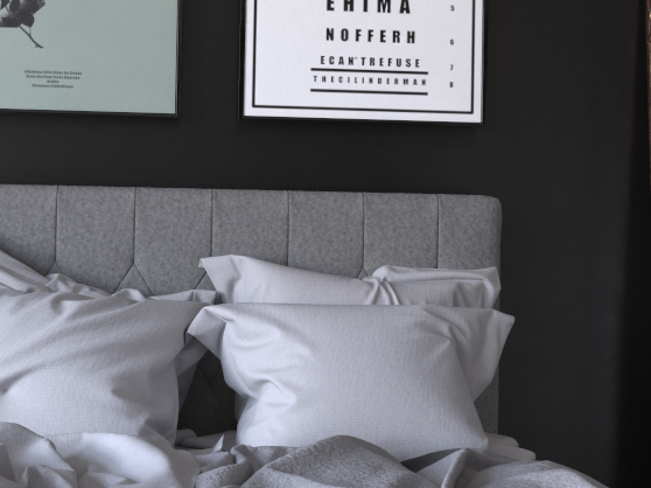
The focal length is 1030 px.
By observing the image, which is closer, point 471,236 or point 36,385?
point 36,385

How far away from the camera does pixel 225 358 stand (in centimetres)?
273

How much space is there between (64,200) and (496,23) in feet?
4.89

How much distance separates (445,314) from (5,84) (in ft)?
4.87

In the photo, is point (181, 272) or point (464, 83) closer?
point (181, 272)

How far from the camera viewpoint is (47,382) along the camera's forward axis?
2.43 metres

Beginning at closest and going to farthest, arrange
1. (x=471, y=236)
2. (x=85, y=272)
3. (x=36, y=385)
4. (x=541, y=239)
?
(x=36, y=385) → (x=85, y=272) → (x=471, y=236) → (x=541, y=239)

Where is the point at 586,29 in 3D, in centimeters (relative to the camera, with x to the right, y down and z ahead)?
(85, -70, 341)

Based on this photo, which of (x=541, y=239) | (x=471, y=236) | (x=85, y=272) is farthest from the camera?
(x=541, y=239)

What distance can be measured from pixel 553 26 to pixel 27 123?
1718 mm

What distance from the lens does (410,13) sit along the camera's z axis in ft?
10.7

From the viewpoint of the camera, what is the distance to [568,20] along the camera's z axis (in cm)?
341

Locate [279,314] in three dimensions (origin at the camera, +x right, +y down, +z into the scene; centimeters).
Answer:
(-12, 18, 269)

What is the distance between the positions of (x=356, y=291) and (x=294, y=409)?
1.82 ft

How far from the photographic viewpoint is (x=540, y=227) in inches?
134

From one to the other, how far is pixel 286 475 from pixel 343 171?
58.5 inches

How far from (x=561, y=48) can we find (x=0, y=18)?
179 cm

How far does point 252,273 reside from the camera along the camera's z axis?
9.76 feet

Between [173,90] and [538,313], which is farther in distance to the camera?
[538,313]

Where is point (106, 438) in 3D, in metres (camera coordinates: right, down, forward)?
(-0.44, 0.39, 2.07)

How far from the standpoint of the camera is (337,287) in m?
2.95

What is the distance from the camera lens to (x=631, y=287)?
3.46m

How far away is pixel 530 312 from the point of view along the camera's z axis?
341 centimetres
